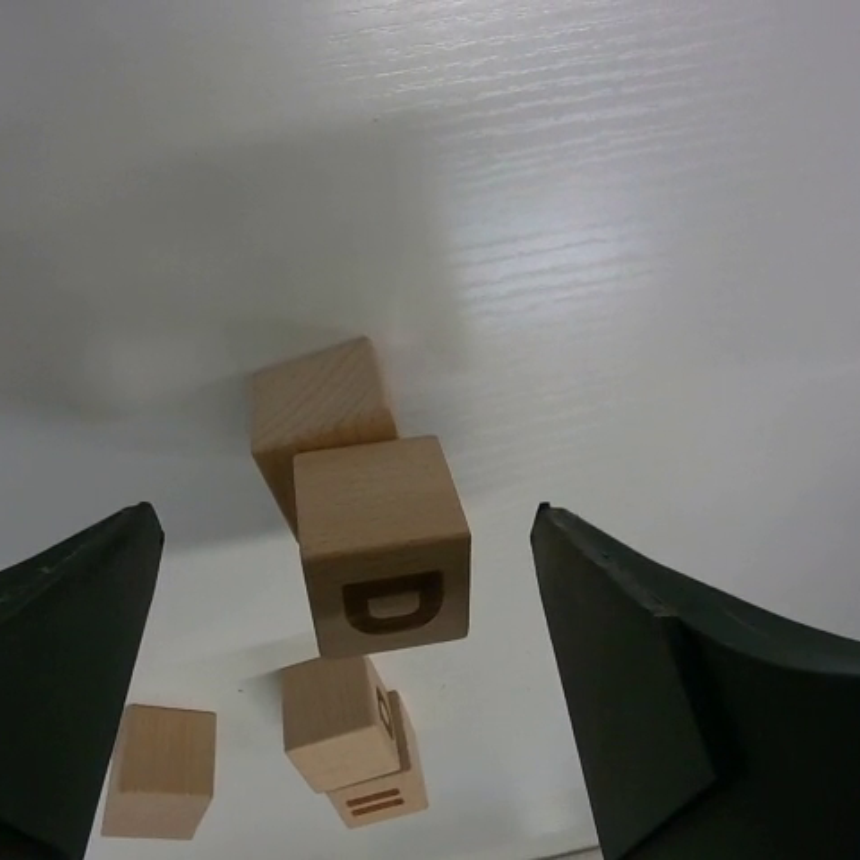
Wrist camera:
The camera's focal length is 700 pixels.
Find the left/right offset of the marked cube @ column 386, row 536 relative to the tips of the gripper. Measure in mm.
Right by 9 mm.
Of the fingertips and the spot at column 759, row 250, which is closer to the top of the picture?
The spot at column 759, row 250.
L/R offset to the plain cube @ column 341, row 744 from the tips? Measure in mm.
Left by 3 mm.
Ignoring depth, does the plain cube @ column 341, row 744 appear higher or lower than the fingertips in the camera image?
Lower.
